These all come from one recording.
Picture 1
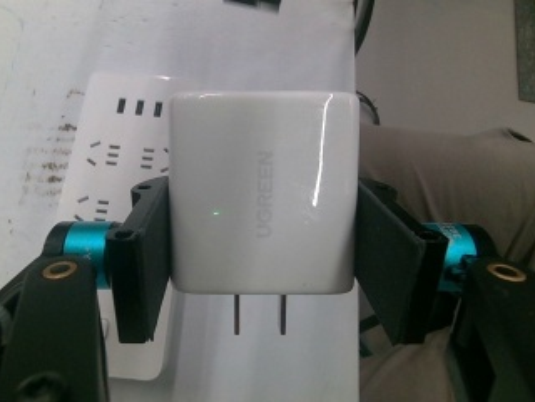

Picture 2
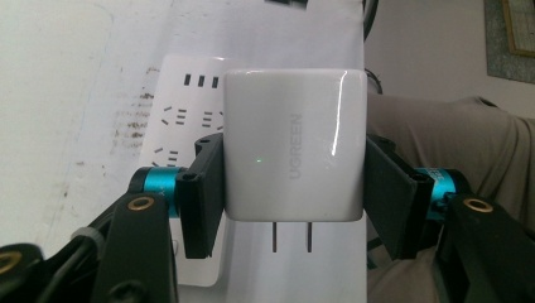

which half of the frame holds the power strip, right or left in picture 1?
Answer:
Left.
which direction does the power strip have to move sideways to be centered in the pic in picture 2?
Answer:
Right.
